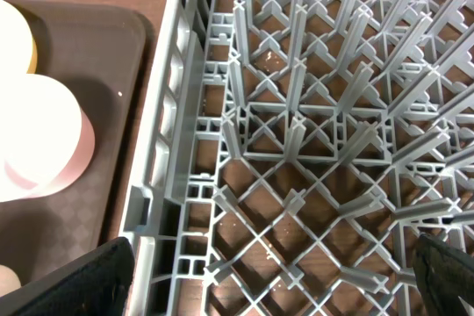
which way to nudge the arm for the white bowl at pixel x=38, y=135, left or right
left
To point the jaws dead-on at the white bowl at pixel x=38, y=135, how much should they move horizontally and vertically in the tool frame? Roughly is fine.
left 24 centimetres and down 3 centimetres
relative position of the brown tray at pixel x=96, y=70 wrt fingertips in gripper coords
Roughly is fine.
left 20 centimetres, up 3 centimetres and forward 26 centimetres
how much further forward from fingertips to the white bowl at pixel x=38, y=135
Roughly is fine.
20 centimetres
